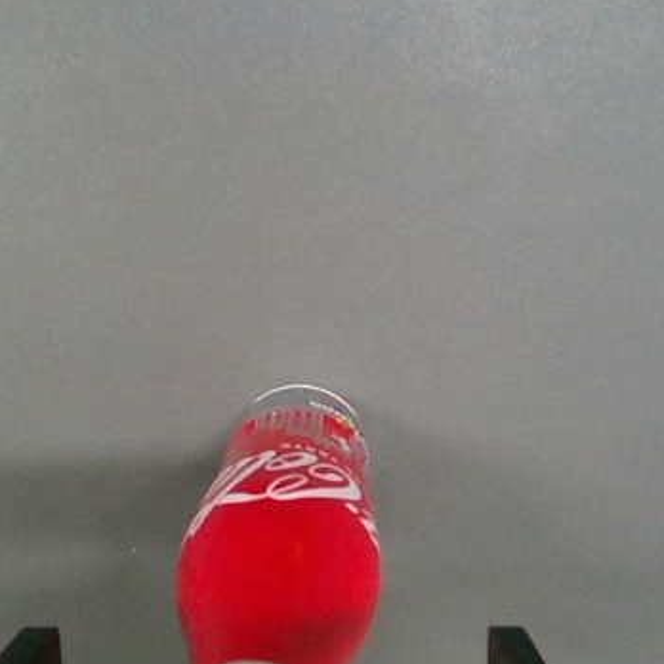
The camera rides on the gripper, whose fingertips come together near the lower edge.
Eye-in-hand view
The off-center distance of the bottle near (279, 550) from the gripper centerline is 0.3 centimetres right.
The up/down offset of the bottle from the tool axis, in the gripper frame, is 2.1 centimetres up.
